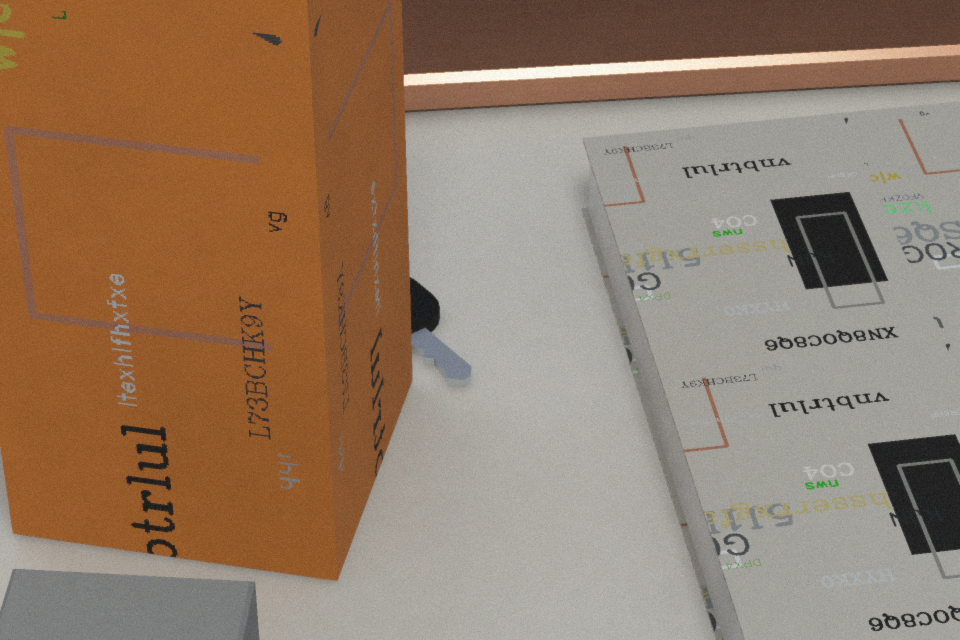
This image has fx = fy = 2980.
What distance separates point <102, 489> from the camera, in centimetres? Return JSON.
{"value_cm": 65.1}
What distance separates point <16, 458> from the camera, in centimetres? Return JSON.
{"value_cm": 65.1}
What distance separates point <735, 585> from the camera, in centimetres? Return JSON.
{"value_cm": 61.9}
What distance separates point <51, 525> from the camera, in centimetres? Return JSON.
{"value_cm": 66.2}
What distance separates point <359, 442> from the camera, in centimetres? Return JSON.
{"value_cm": 65.7}
